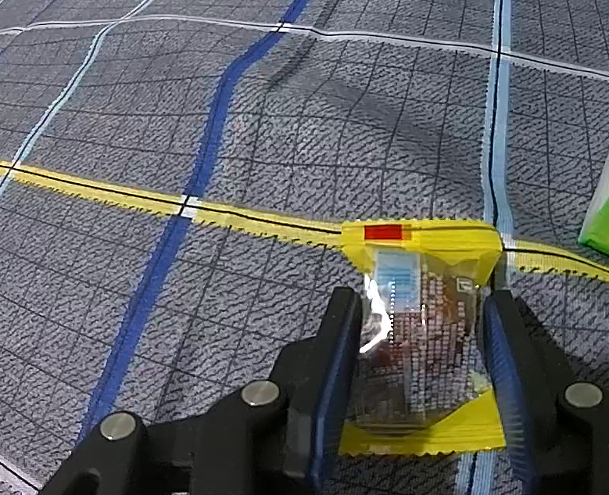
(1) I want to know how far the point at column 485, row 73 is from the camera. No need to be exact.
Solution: 18 centimetres
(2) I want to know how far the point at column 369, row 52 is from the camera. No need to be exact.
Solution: 19 centimetres
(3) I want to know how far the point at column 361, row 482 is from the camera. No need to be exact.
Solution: 11 centimetres
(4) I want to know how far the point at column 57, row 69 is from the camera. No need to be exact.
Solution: 23 centimetres
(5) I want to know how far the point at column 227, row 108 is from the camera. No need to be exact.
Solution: 18 centimetres
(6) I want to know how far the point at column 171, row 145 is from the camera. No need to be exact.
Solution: 18 centimetres
